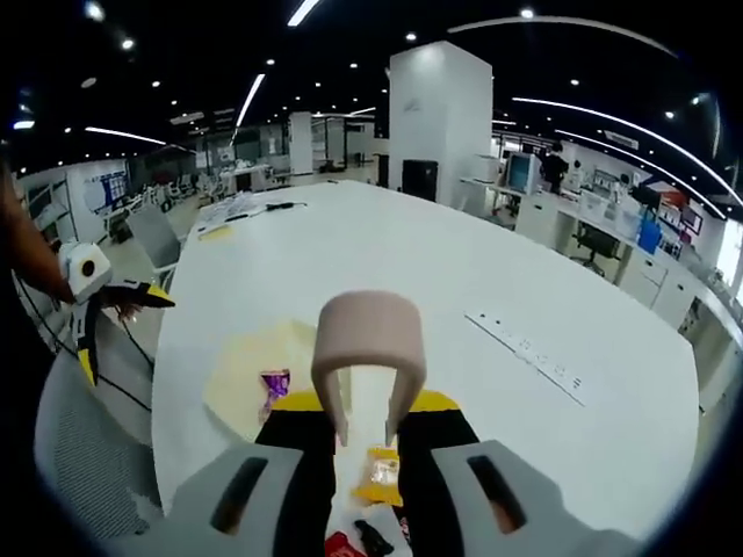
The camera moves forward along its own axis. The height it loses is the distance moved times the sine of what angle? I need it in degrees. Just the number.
31
